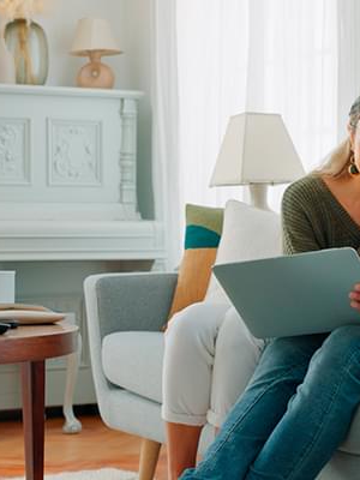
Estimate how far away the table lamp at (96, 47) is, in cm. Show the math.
Opposite edges: (97, 17), (97, 88)
Real size ≈ 30.4 cm
Size in the image = 88 - 17 = 71 px
Focal length ≈ 1150 px
Depth = focal length × real size / size in the image = 1150 × 30.4 / 71 = 492.4 cm
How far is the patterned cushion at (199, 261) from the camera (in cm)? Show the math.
Opposite edges: (187, 203), (169, 320)
Real size ≈ 37.5 cm
Size in the image = √((187 - 169)² + (320 - 203)²) = 118 px
Depth = focal length × real size / size in the image = 1150 × 37.5 / 118 = 365.5 cm
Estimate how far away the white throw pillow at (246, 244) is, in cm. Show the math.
Opposite edges: (249, 204), (228, 303)
Real size ≈ 30.7 cm
Size in the image = √((249 - 228)² + (303 - 204)²) = 101 px
Depth = focal length × real size / size in the image = 1150 × 30.7 / 101 = 349.6 cm
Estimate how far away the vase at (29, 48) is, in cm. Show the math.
Opposite edges: (21, 18), (36, 85)
Real size ≈ 28.8 cm
Size in the image = √((36 - 21)² + (85 - 18)²) = 69 px
Depth = focal length × real size / size in the image = 1150 × 28.8 / 69 = 480.0 cm
